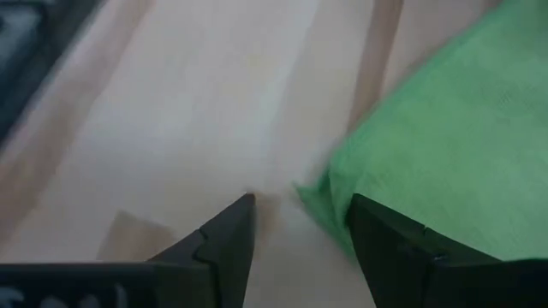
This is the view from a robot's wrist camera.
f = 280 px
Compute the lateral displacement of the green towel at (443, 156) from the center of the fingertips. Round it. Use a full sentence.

The off-center distance of the green towel at (443, 156) from the gripper centerline is 7 cm to the right.

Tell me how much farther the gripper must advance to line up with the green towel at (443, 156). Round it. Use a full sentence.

The approach depth from the fingertips to the green towel at (443, 156) is about 2 cm.

